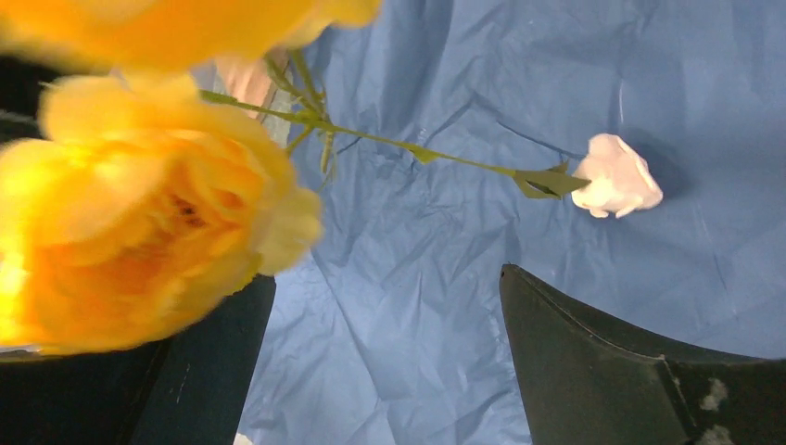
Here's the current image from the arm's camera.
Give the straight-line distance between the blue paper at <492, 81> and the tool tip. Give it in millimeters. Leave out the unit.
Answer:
233
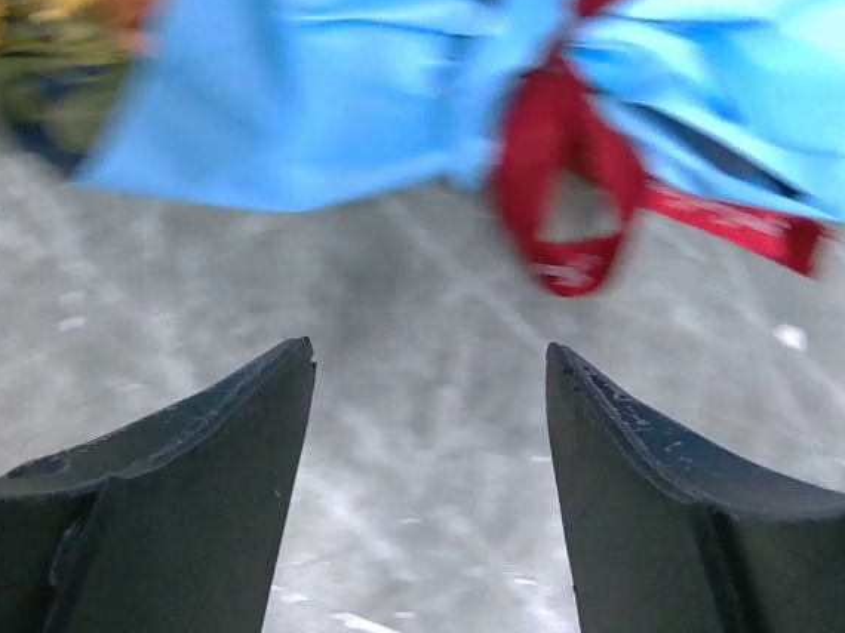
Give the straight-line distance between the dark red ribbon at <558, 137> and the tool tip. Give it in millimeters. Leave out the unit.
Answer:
120
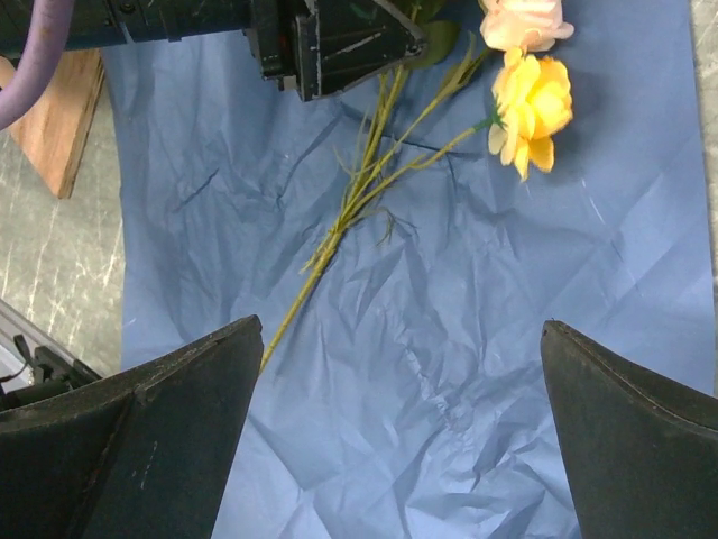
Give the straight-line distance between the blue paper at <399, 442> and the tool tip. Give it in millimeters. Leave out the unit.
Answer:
228
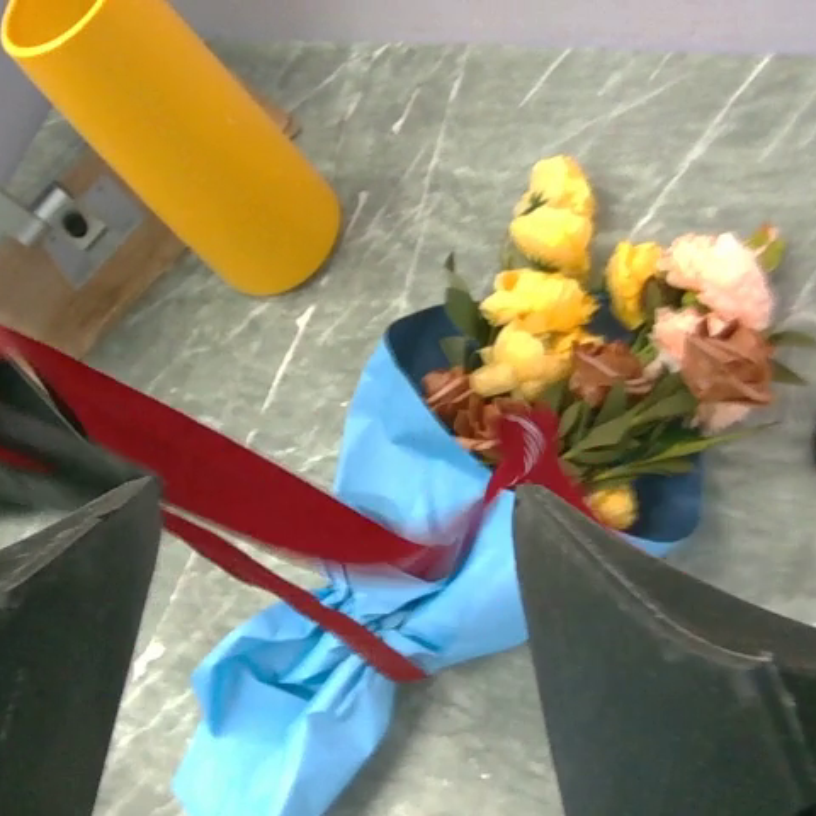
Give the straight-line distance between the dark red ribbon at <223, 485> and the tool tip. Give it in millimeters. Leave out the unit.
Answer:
57
